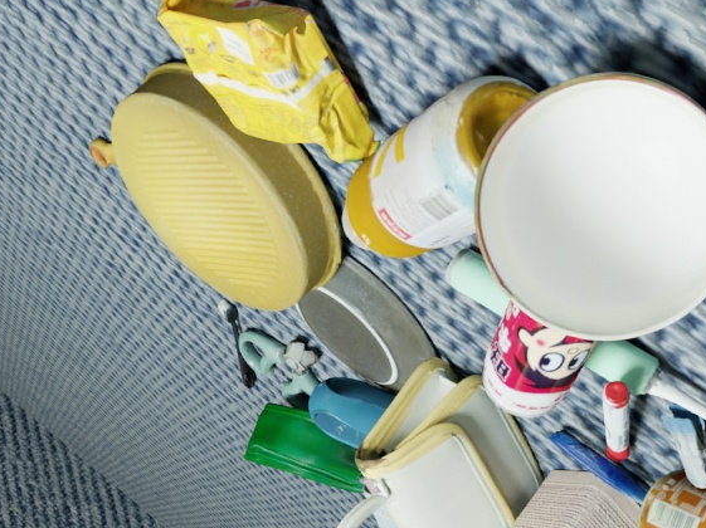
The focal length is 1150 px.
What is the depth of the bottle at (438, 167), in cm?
62.7
